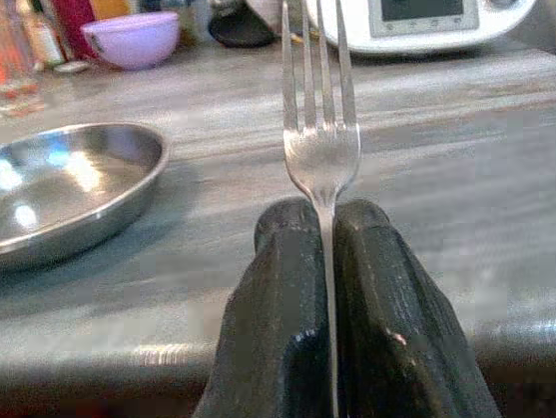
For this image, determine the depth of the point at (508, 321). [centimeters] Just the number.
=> 15.2
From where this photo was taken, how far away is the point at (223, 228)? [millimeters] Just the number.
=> 225
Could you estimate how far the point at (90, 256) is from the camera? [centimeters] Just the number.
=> 21.5
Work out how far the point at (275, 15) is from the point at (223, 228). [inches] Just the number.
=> 22.1
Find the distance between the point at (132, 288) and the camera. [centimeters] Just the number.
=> 19.1
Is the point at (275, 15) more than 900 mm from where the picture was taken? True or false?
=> False.
